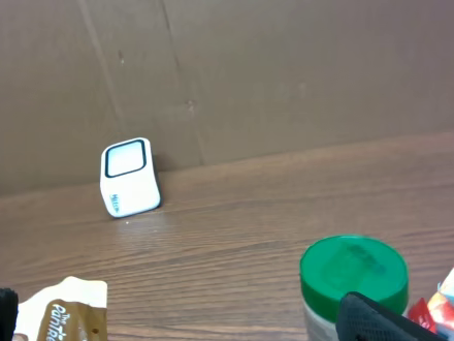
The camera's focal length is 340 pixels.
Input: How far must the fingertips go to be at the jar at (x=350, y=262)?
Output: 167 millimetres.
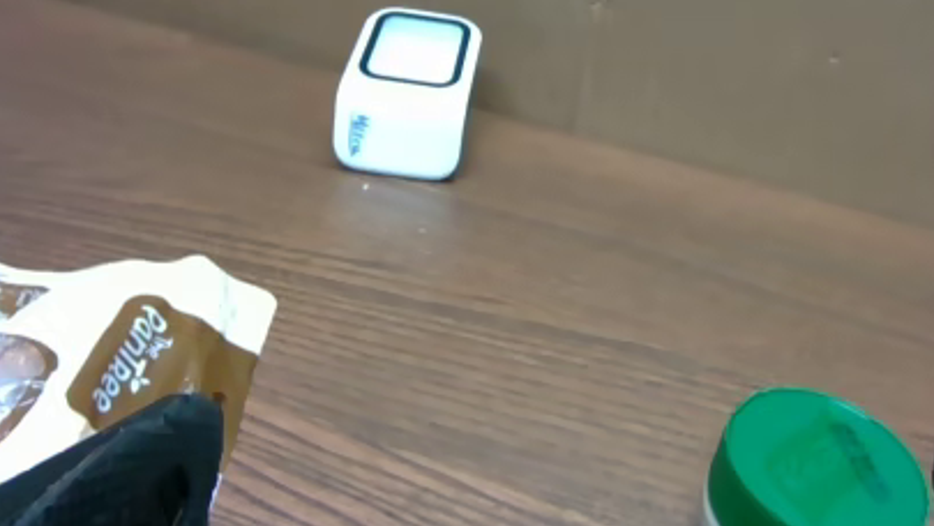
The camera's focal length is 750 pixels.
Input: How far must the fingertips go to be at the jar at (x=815, y=501)?
Output: 153 millimetres.
